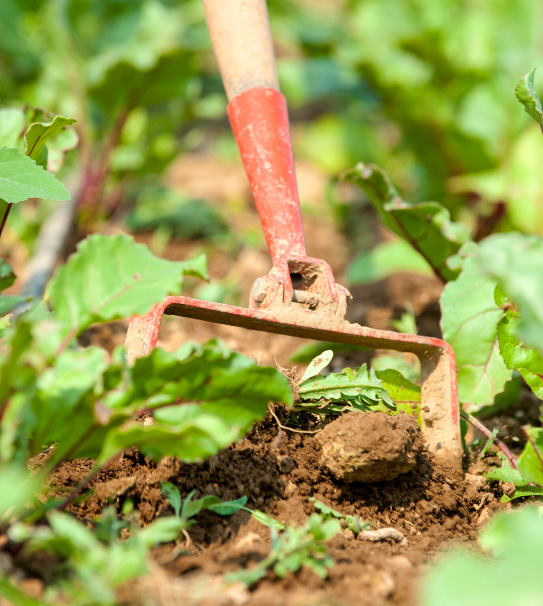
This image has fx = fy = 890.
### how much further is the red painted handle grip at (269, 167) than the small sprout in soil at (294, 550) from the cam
About 136 mm.

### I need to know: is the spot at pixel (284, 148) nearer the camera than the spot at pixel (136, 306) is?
No.

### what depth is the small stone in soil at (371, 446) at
About 415 mm.

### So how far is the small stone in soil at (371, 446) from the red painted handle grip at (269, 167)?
About 175 mm.

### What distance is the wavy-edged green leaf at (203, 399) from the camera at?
About 377 mm.

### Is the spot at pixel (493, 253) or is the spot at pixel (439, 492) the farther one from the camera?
The spot at pixel (439, 492).

